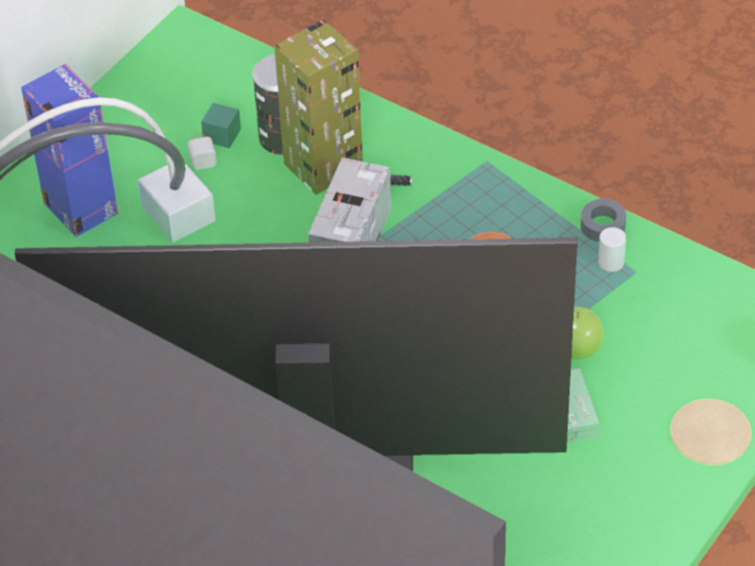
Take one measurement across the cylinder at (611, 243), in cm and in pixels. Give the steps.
True size ≈ 5.4 cm
Edges: (610, 271), (613, 227)
Size in the image = √((613 - 610)² + (271 - 227)²) = 44 px
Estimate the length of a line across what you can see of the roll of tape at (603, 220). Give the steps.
True size ≈ 5.5 cm
Edges: (580, 220), (626, 220)
Size in the image = 626 - 580 = 46 px
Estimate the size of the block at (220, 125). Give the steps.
True size ≈ 4.7 cm
Edges: (212, 139), (231, 108)
Size in the image = √((231 - 212)² + (139 - 108)²) = 36 px
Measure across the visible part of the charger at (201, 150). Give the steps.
True size ≈ 3.7 cm
Edges: (199, 138), (204, 167)
Size in the image = √((204 - 199)² + (167 - 138)²) = 29 px
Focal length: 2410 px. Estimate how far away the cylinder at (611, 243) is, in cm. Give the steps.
Distance from the camera = focal length × true size / size in the image = 2410 × 5.4 / 44 = 295.8 cm
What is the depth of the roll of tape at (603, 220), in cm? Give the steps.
Distance from the camera = focal length × true size / size in the image = 2410 × 5.5 / 46 = 288.2 cm
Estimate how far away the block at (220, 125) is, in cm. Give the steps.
Distance from the camera = focal length × true size / size in the image = 2410 × 4.7 / 36 = 314.6 cm
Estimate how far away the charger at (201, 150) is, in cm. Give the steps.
Distance from the camera = focal length × true size / size in the image = 2410 × 3.7 / 29 = 307.5 cm
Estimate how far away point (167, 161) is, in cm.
292.2
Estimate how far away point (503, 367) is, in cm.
252.1
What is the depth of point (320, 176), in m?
2.993
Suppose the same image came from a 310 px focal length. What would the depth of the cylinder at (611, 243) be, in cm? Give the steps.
Distance from the camera = focal length × true size / size in the image = 310 × 5.4 / 44 = 38.0 cm
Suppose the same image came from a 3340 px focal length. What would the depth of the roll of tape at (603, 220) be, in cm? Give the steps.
Distance from the camera = focal length × true size / size in the image = 3340 × 5.5 / 46 = 399.3 cm
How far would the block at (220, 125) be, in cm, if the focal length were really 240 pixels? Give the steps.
Distance from the camera = focal length × true size / size in the image = 240 × 4.7 / 36 = 31.3 cm
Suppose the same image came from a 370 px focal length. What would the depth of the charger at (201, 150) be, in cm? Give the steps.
Distance from the camera = focal length × true size / size in the image = 370 × 3.7 / 29 = 47.2 cm
